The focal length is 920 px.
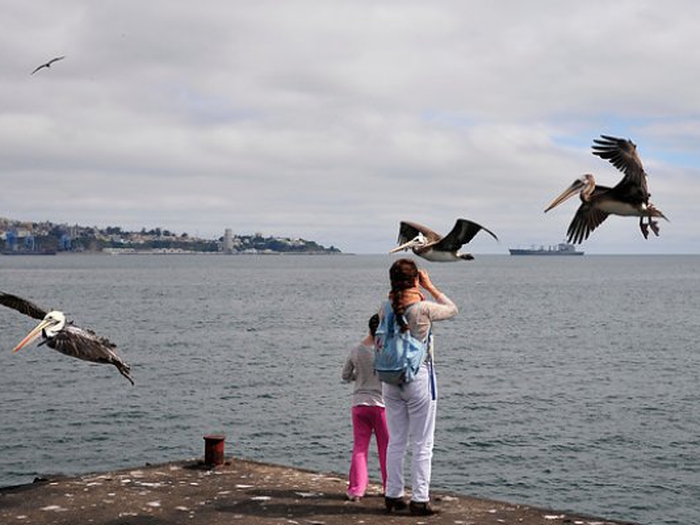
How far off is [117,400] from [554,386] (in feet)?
64.3

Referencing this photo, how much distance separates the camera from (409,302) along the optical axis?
8603 mm

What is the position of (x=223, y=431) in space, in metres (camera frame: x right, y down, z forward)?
(-4.36, 5.85, 32.08)

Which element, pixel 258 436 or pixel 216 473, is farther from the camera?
pixel 258 436

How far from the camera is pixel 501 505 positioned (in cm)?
1029

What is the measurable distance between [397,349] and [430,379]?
0.53 m

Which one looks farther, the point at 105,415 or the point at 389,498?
the point at 105,415

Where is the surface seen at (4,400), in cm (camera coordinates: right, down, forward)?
(-1406, 565, 3805)

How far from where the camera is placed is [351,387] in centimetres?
4346

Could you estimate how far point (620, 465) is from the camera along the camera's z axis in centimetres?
2716

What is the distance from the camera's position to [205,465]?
12073 mm

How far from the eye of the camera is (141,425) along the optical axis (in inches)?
1302

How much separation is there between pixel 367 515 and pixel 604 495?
16201 millimetres

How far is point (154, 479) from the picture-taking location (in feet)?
37.3

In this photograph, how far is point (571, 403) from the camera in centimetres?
3789

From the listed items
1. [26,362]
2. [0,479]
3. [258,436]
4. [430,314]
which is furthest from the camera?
[26,362]

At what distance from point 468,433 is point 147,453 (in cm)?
1059

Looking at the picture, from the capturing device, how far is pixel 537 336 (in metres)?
68.7

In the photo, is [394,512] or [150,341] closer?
[394,512]

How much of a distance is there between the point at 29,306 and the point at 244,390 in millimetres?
33153

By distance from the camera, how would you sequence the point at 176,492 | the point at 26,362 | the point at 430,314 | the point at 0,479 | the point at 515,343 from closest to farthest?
the point at 430,314
the point at 176,492
the point at 0,479
the point at 26,362
the point at 515,343

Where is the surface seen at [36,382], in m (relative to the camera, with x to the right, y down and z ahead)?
(-14.43, 5.53, 42.91)

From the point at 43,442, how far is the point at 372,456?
10764mm
